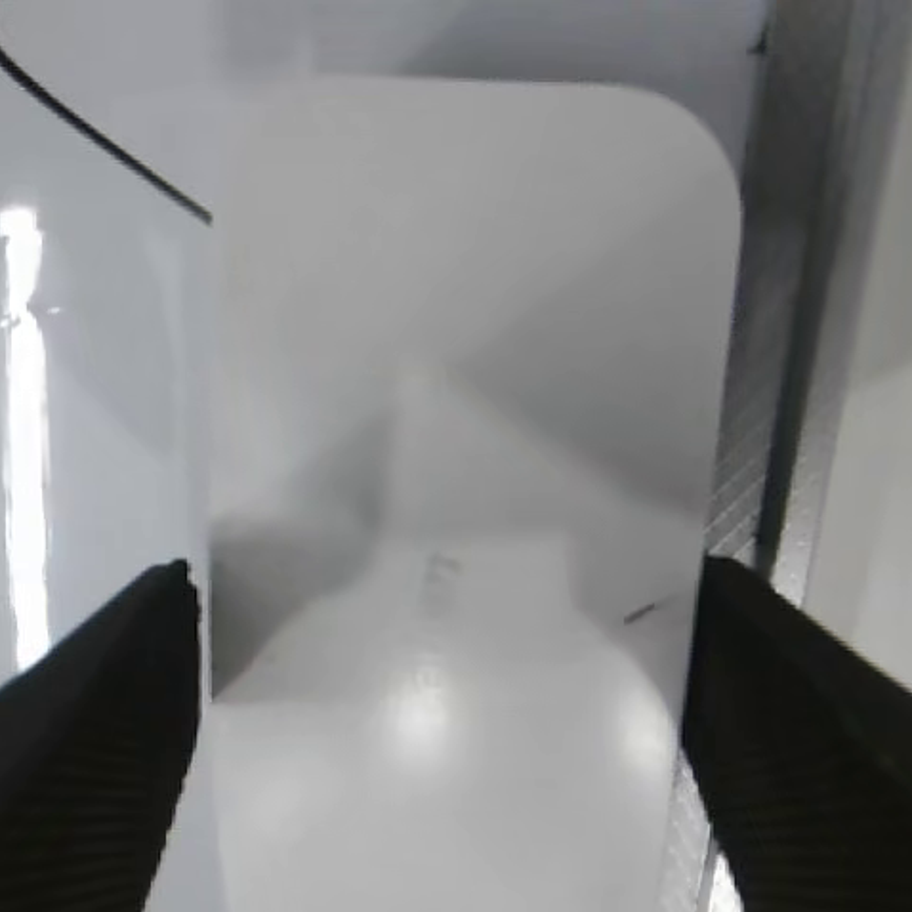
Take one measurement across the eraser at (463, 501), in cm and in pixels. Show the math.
Real size ≈ 5.7 cm
Edges: (212, 492), (704, 510)
Apparent size = sqrt((704 - 212)^2 + (510 - 492)^2) = 492 px
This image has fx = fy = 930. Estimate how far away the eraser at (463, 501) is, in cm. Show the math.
Distance = focal length * real size / apparent size = 930 * 5.7 / 492 = 10.8 cm
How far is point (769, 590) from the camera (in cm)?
10.6
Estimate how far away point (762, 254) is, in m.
0.134
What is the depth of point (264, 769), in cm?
12.0
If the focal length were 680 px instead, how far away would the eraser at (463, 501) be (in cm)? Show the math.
Distance = focal length * real size / apparent size = 680 * 5.7 / 492 = 7.9 cm
